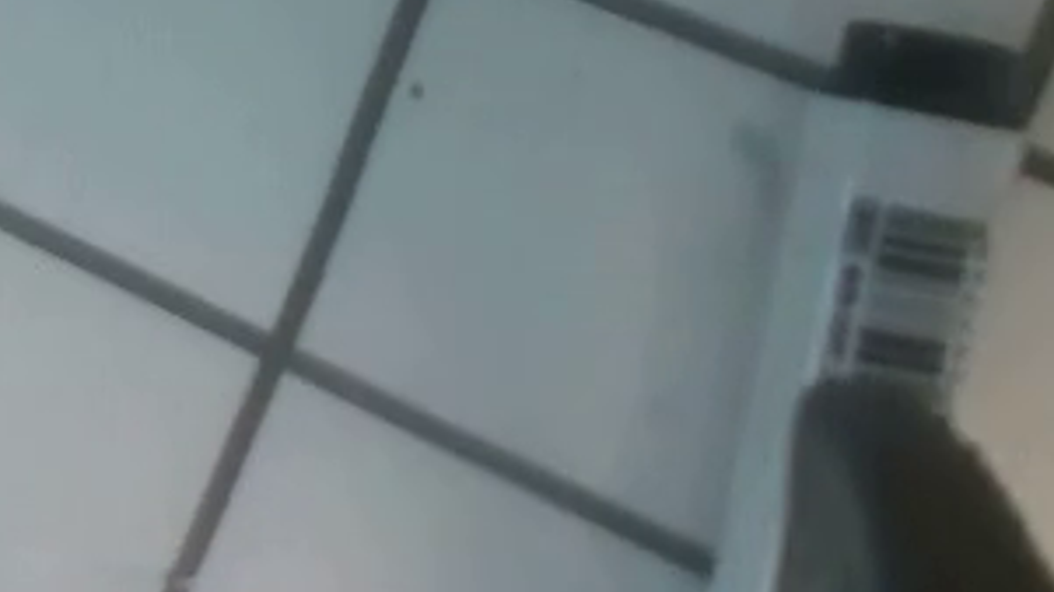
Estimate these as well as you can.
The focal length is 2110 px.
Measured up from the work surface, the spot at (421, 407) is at 0.0 centimeters.
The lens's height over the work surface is 17.5 centimeters.
